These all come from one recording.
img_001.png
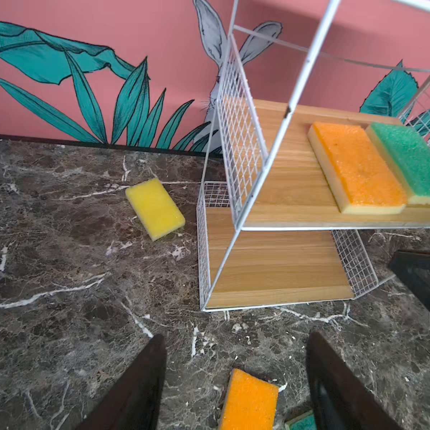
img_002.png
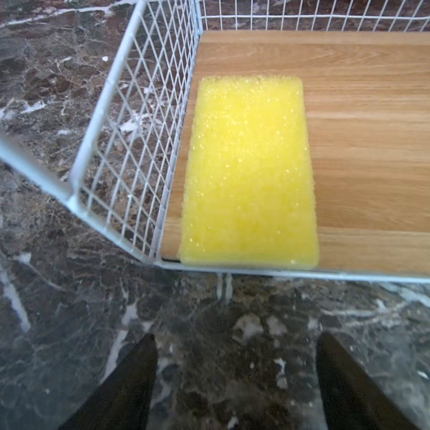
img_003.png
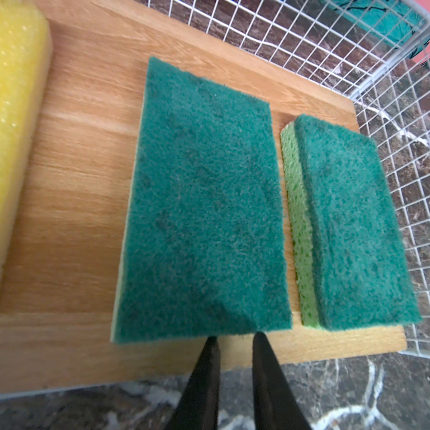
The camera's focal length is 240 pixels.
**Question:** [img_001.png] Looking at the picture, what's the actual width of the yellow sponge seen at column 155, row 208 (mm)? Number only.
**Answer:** 70

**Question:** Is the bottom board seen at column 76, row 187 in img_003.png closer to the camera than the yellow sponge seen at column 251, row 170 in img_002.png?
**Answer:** Yes.

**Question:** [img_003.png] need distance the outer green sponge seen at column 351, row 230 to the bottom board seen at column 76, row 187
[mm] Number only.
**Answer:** 139

